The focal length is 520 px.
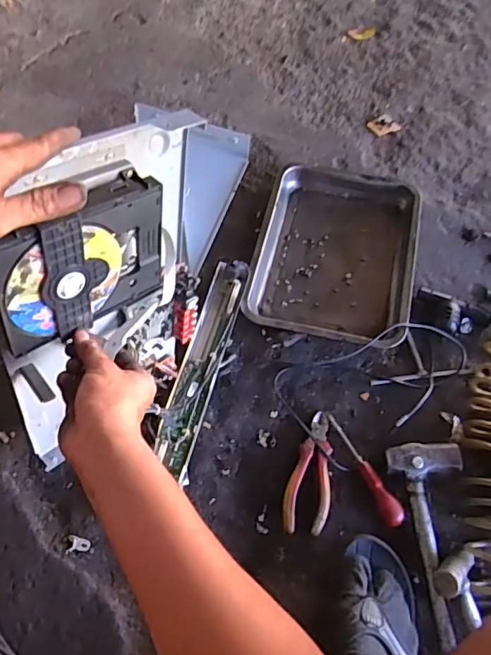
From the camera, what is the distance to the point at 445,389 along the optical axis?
819 mm

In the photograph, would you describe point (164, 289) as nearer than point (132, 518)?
No

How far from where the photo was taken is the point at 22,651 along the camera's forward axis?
626 millimetres

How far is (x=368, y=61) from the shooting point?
1.171m

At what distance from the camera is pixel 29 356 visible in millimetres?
577

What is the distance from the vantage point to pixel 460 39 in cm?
122.5

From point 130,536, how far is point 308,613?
358mm

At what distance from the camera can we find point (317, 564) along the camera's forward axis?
67.5 centimetres

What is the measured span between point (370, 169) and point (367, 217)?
5.56 inches

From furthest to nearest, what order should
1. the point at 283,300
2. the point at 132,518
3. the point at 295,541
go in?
the point at 283,300 → the point at 295,541 → the point at 132,518

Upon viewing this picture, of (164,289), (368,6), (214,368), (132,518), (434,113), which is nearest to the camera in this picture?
(132,518)

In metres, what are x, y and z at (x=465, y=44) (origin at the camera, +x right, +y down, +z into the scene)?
(0.514, -0.663, 1.217)

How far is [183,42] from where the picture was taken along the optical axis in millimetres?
1162

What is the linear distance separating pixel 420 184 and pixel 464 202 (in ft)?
0.298

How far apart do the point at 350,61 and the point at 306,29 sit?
0.142m

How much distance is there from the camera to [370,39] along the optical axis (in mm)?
1209

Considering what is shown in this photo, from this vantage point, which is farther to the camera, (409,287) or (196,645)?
(409,287)

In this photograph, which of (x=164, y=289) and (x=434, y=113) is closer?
(x=164, y=289)

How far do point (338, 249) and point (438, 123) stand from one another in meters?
0.415

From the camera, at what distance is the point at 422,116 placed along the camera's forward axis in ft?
3.614

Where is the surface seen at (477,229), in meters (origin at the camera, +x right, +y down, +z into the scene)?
(0.433, -0.183, 0.969)

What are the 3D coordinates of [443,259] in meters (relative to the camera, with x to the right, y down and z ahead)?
(0.356, -0.122, 0.935)

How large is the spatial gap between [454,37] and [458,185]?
456mm
